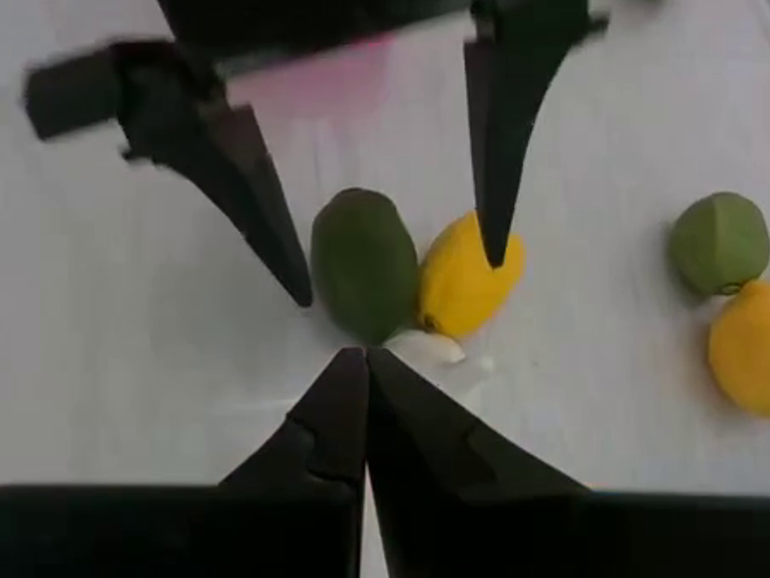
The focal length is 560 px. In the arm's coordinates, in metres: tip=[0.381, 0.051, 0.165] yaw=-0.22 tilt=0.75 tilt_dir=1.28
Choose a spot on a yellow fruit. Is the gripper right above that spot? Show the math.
Yellow fruit: at (463, 282)
Spot straight below the gripper: (315, 444)
Error right in the picture ~ 0.067 m
Error up in the picture ~ 0.069 m
Picture right, in the arm's axes = (cos(yaw), sin(yaw)) = (cos(-0.22), sin(-0.22)) = (0.976, -0.218)
Picture up, in the arm's axes = (-sin(yaw), cos(yaw)) = (0.218, 0.976)
Move = error right * picture right + error up * picture up = 0.067 * (0.976, -0.218) + 0.069 * (0.218, 0.976) = (0.080, 0.053) m
Goal = tip + move = (0.381, 0.051) + (0.080, 0.053) = (0.461, 0.104) m
Length of the move = sqrt(0.080**2 + 0.053**2) = 0.096 m
Lined up (within 0.02 m)? 0.096 >= 0.02, so no
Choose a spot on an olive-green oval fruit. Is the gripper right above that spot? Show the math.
Olive-green oval fruit: at (364, 264)
Spot straight below the gripper: (315, 444)
Error right in the picture ~ 0.019 m
Error up in the picture ~ 0.074 m
Picture right, in the arm's axes = (cos(yaw), sin(yaw)) = (cos(-0.22), sin(-0.22)) = (0.976, -0.218)
Picture up, in the arm's axes = (-sin(yaw), cos(yaw)) = (0.218, 0.976)
Move = error right * picture right + error up * picture up = 0.019 * (0.976, -0.218) + 0.074 * (0.218, 0.976) = (0.035, 0.068) m
Goal = tip + move = (0.381, 0.051) + (0.035, 0.068) = (0.416, 0.119) m
Length of the move = sqrt(0.035**2 + 0.068**2) = 0.076 m
Lined up (within 0.02 m)? 0.076 >= 0.02, so no
